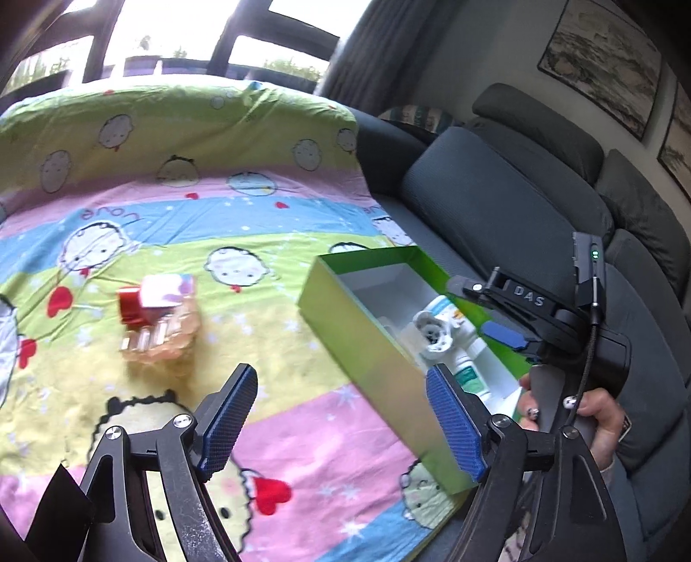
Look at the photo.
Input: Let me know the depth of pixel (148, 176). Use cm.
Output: Roughly 37 cm.
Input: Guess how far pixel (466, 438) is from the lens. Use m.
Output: Roughly 0.07 m.
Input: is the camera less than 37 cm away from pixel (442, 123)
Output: No.
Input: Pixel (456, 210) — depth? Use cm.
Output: Roughly 70 cm.
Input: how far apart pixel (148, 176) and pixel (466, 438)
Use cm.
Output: Roughly 58 cm.
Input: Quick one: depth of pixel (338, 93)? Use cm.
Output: Roughly 92 cm.
